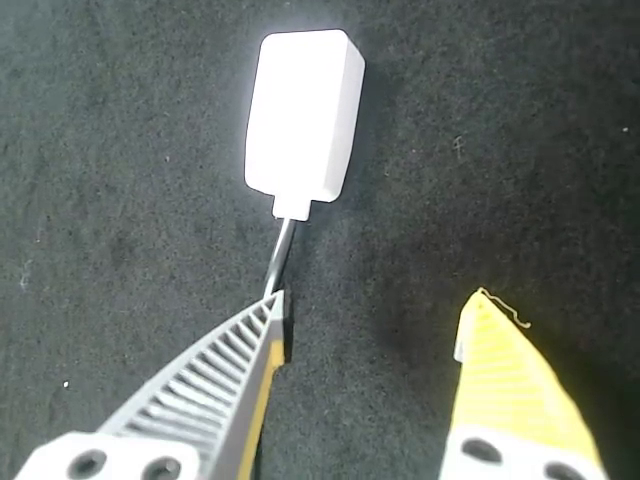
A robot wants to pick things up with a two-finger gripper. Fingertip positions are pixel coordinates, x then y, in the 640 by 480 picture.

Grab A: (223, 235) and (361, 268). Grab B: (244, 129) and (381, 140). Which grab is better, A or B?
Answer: B

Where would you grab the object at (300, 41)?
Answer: [[242, 130], [384, 140]]

